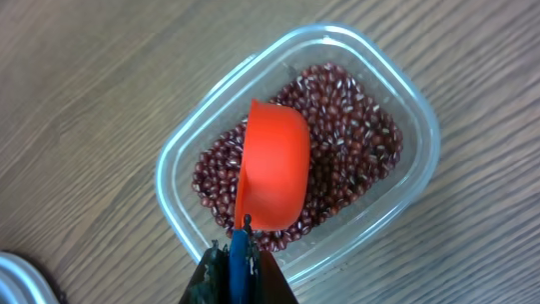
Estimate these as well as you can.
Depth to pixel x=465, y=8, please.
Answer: Around 235 mm.
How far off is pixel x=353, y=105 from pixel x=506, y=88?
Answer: Around 106 mm.
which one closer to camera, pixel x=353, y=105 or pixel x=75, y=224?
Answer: Pixel x=353, y=105.
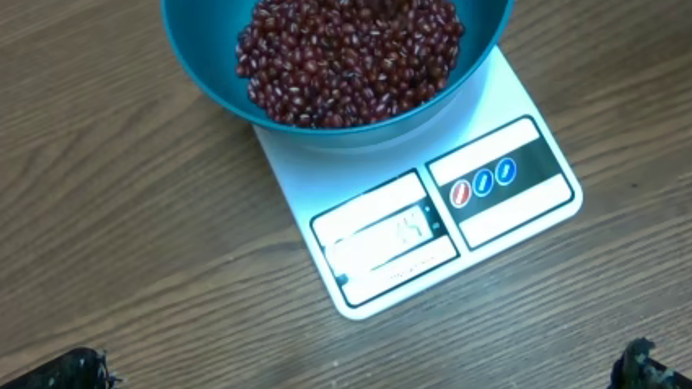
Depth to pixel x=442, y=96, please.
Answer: Around 223 mm.
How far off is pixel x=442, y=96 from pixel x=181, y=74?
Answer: Around 208 mm.
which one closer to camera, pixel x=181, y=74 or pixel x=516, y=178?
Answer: Pixel x=516, y=178.
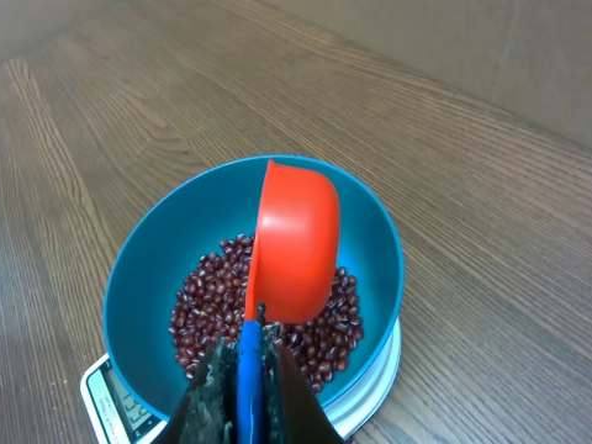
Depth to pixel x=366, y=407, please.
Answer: Around 240 mm.
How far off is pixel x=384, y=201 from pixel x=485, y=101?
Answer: Around 158 mm.
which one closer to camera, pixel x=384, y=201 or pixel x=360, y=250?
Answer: Pixel x=360, y=250.
